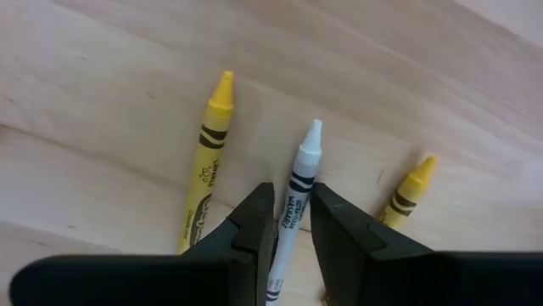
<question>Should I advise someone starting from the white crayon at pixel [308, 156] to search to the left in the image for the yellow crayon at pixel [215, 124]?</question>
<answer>yes</answer>
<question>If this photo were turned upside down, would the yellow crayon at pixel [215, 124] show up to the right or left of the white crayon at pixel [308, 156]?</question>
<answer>right</answer>
